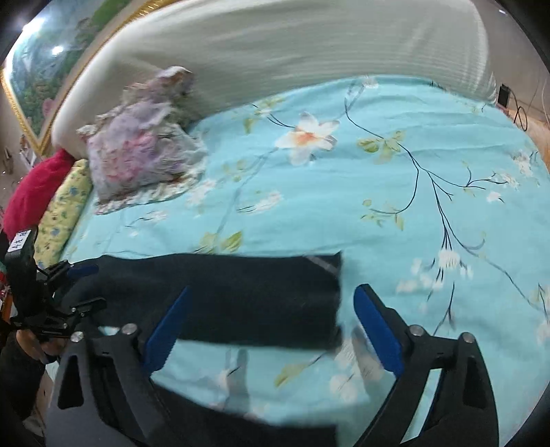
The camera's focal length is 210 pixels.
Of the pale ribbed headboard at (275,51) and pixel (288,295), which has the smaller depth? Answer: pixel (288,295)
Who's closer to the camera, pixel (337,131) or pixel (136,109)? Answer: pixel (337,131)
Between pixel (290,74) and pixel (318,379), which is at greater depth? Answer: pixel (290,74)
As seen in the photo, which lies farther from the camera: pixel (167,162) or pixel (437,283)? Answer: pixel (167,162)
